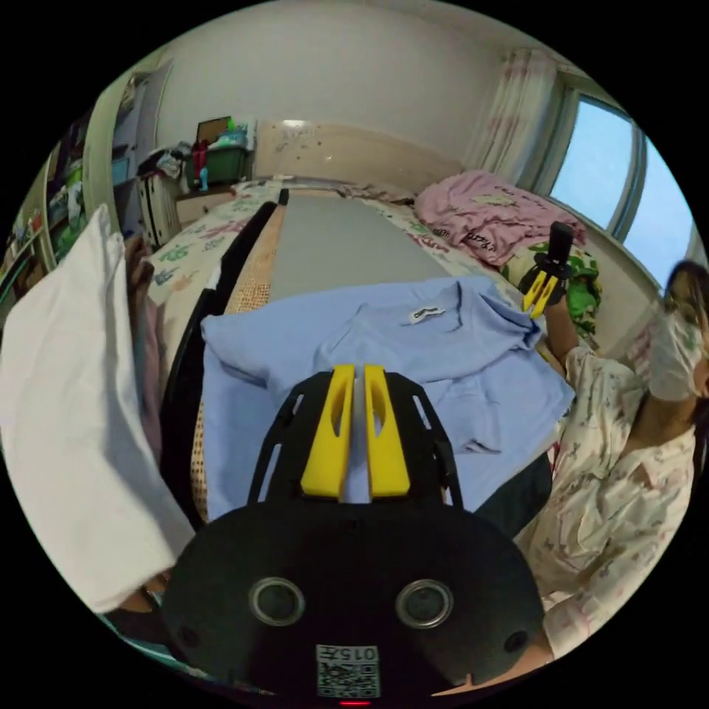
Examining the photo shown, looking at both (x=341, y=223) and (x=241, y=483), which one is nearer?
(x=241, y=483)

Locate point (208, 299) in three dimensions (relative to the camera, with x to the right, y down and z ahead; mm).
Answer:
(-220, -94, 254)

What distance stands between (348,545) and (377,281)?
0.38 meters

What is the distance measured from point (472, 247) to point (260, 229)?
76.3 centimetres

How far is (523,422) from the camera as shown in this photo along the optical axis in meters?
0.21

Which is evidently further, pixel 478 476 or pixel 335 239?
pixel 335 239

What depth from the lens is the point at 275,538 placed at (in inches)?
1.59

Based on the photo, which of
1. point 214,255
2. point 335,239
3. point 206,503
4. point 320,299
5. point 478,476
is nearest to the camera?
point 206,503

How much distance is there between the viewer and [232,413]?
0.552 ft

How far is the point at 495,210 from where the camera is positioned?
0.62 meters

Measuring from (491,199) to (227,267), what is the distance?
1.13 m

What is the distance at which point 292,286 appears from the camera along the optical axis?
0.31 metres

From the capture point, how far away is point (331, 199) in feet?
2.84

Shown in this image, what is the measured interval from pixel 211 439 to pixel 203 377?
7.0 cm

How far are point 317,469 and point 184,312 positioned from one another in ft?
1.03

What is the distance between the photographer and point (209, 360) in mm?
193

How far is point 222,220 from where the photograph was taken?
1.725ft

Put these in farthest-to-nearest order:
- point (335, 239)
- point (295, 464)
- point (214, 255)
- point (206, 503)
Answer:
point (335, 239), point (214, 255), point (206, 503), point (295, 464)

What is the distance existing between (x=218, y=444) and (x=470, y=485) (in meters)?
0.23

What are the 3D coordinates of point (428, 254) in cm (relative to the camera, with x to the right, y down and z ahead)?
(20.9, -31.6, 53.6)

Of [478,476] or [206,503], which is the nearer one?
[206,503]

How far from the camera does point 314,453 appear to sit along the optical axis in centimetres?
7.1

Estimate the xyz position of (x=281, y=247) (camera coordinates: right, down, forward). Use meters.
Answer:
(-0.163, -0.250, 0.394)
